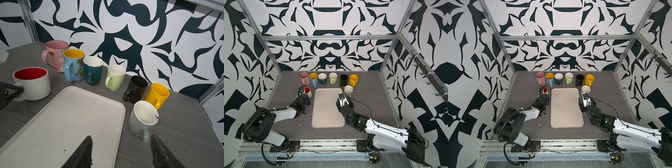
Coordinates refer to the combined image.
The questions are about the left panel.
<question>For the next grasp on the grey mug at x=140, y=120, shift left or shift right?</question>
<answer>Right.</answer>
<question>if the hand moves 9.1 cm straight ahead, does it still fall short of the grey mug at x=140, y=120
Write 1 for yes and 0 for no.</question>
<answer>1</answer>
